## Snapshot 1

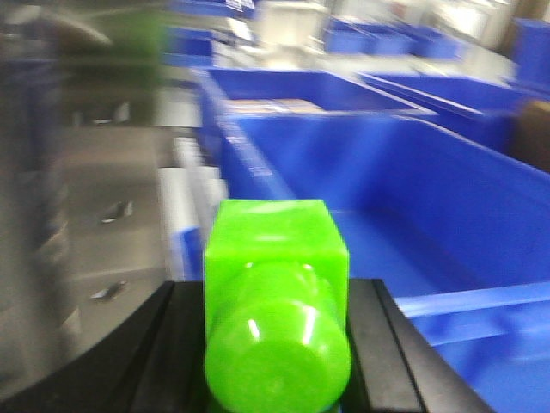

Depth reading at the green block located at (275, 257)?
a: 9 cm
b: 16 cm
a
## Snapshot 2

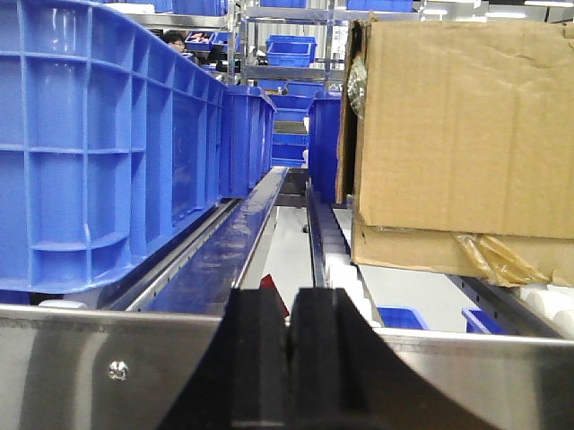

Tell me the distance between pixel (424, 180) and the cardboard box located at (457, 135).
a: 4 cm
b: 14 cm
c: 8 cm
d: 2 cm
a
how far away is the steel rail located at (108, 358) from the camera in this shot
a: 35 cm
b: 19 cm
b
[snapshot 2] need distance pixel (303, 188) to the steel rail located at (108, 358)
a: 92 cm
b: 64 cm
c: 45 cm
a
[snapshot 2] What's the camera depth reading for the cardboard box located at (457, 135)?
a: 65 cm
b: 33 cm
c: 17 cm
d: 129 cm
b
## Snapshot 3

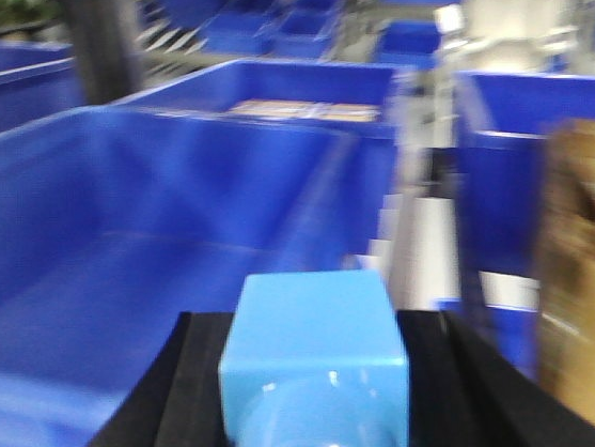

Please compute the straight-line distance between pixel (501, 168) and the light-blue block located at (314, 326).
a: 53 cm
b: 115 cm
a
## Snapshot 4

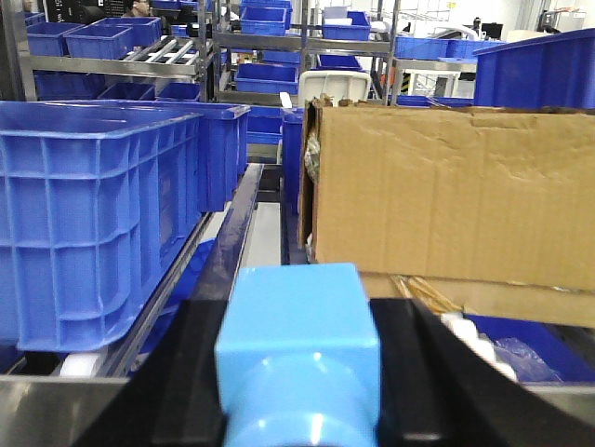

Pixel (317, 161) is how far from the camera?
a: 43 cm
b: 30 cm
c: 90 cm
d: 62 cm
a
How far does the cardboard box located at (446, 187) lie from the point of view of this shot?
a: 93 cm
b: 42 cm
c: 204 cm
b
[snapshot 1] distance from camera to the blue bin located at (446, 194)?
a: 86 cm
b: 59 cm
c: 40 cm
b
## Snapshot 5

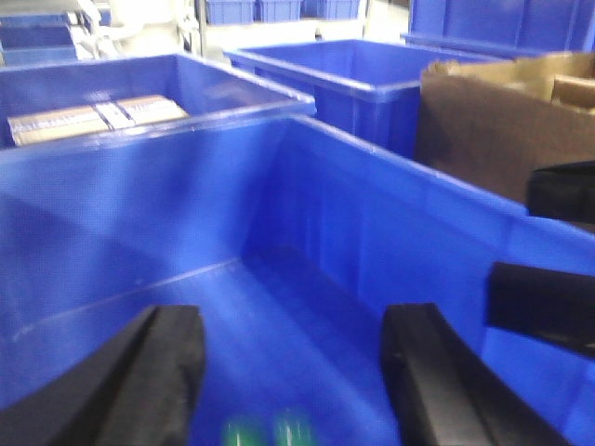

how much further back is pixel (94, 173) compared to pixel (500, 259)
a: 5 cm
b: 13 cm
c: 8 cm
b
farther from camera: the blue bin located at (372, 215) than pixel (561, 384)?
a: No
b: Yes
b
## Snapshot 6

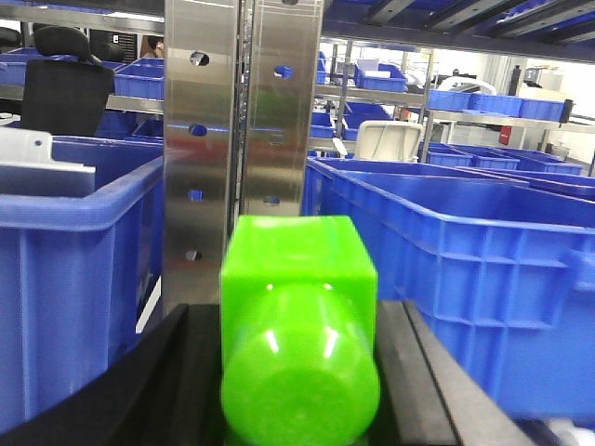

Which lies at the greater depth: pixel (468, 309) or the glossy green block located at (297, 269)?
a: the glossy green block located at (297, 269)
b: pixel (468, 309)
b
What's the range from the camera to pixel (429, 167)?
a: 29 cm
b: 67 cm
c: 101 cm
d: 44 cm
c
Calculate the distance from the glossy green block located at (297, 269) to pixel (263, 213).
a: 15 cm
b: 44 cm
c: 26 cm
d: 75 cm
c
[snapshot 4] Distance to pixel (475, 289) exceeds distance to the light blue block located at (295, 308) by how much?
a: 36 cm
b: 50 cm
a
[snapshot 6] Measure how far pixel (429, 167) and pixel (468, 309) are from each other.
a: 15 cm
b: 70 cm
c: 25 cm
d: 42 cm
b
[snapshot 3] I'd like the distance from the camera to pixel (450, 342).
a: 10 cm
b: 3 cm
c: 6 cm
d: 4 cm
a
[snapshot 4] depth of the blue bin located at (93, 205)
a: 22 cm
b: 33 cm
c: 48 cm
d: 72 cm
b
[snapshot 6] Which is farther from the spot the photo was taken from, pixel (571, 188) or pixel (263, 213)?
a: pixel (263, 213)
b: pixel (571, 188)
b
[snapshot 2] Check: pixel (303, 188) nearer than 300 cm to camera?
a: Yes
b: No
a
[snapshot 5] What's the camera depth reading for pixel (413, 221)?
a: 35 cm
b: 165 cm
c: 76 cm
a
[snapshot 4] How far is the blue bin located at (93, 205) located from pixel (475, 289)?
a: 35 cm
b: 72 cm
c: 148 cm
a
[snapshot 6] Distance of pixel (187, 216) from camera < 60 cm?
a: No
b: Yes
b
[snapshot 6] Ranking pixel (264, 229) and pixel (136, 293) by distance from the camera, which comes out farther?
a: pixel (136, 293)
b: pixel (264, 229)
a
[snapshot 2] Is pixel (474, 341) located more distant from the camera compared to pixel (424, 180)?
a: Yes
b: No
b
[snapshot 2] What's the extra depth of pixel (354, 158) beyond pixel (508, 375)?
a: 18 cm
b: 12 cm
a
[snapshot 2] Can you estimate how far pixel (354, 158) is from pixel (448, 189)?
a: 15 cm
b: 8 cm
b
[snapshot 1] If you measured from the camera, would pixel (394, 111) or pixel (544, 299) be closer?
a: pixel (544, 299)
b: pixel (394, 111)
a
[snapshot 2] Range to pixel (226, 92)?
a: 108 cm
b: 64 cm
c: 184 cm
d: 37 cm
b
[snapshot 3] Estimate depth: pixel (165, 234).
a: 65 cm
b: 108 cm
a
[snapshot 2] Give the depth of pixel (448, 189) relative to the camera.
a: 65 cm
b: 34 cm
b
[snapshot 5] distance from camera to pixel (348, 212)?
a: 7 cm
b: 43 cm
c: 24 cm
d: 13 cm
b
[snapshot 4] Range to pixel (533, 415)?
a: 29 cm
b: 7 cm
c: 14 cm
b
